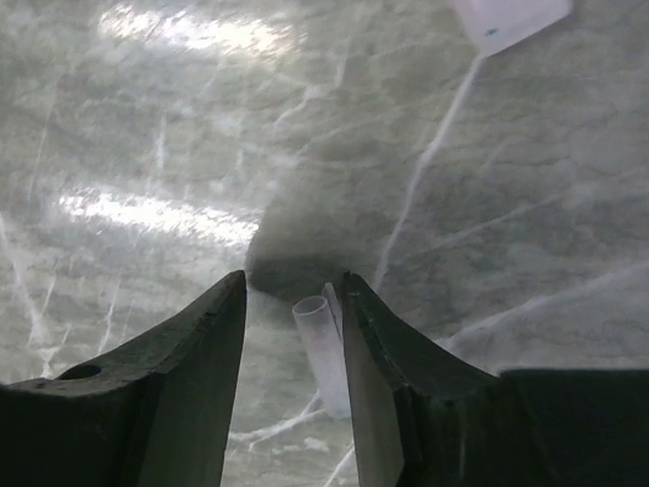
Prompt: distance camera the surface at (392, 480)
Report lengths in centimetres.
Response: 6.6 cm or so.

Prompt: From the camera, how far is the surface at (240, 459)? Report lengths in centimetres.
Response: 18.6 cm, roughly.

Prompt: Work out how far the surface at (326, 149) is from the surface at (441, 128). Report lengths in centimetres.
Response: roughly 3.2 cm

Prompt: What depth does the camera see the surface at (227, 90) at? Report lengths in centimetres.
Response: It's 13.4 cm away.

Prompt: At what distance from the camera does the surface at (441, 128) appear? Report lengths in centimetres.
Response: The depth is 13.0 cm.

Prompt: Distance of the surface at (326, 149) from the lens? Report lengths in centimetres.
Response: The depth is 13.7 cm.

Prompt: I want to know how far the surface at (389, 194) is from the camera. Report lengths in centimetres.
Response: Roughly 13.9 cm.

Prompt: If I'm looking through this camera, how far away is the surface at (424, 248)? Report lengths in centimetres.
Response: 14.4 cm, roughly.

